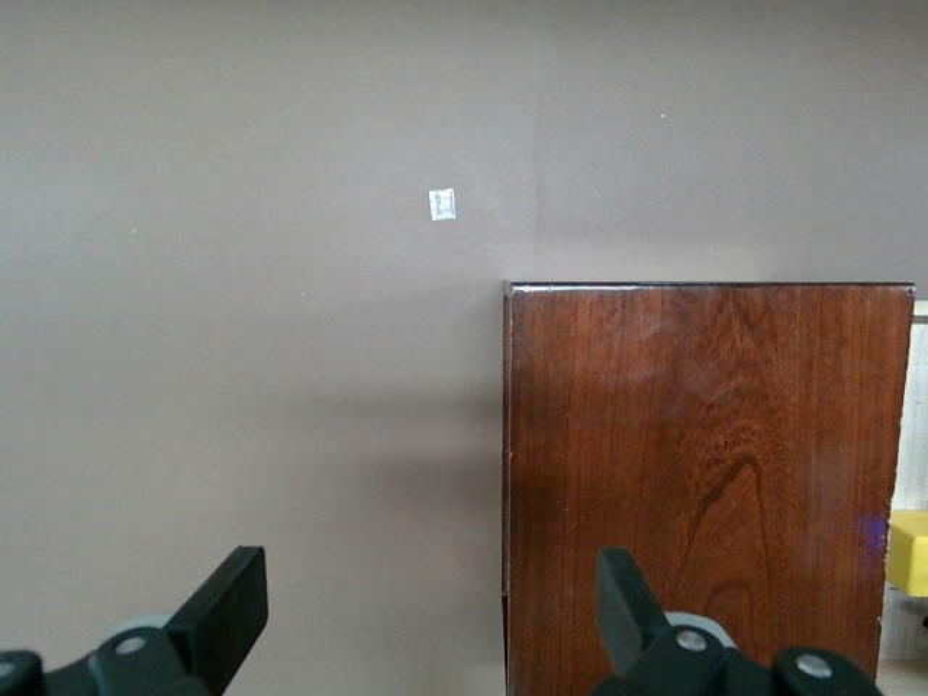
**Identify whether the box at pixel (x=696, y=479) is left or right of the gripper in the image.
A: left B: right**
B

**If the end effector travels 4 in straight along where it's pointed, does it stop short of the box?
A: Yes B: No**
A

